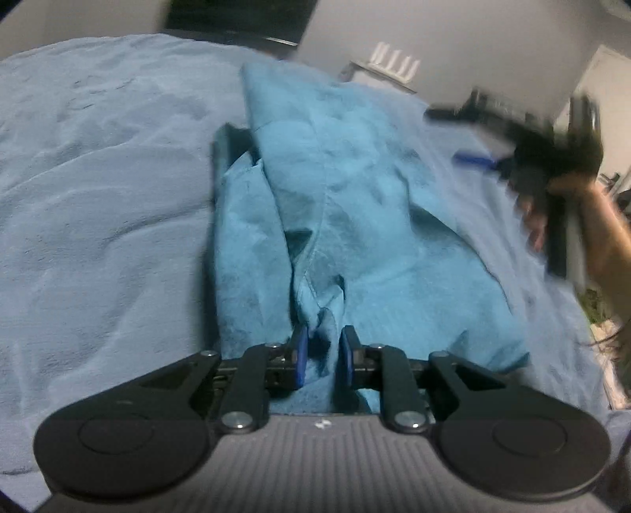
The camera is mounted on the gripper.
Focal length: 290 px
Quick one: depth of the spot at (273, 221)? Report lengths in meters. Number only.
0.177
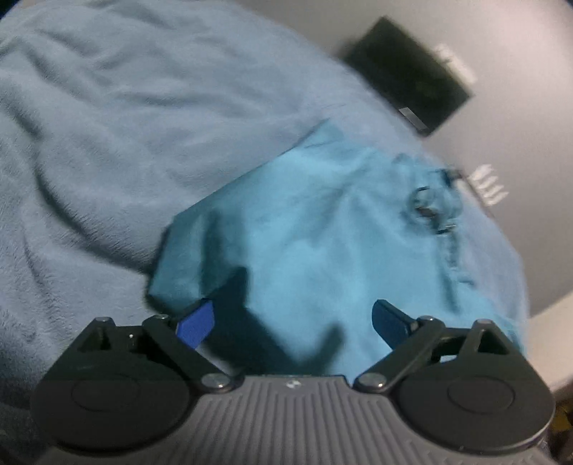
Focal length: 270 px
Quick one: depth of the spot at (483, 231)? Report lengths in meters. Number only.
0.737
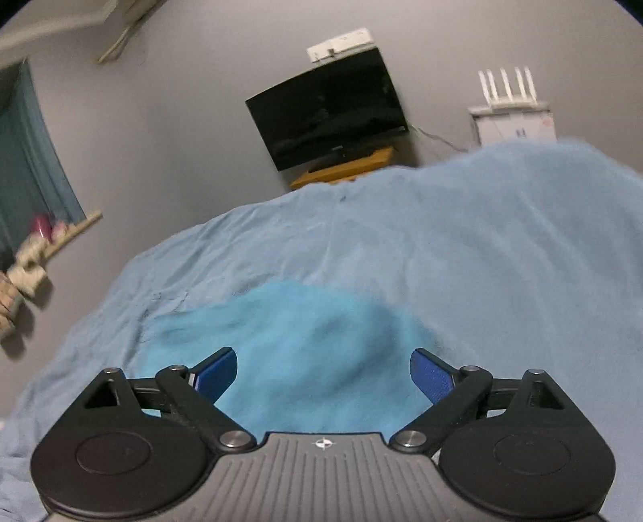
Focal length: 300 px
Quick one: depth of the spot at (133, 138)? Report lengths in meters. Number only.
1.804
